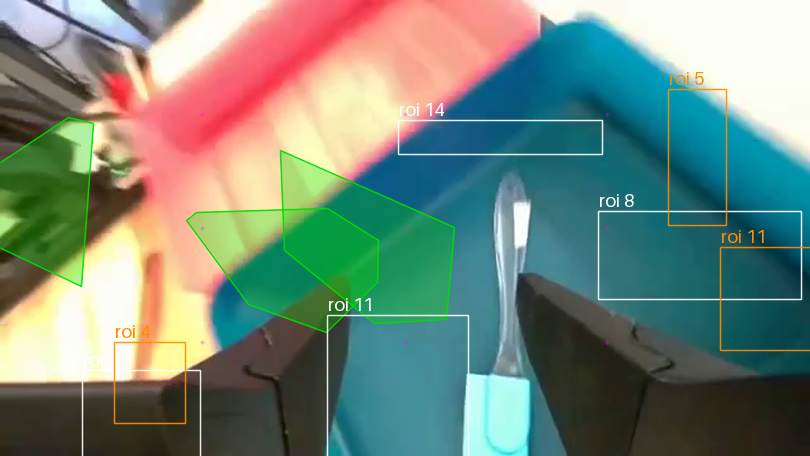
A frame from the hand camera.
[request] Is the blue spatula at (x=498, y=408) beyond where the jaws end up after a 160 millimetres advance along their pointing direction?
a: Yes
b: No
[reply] b
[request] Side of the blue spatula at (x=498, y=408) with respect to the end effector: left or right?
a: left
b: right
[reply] b
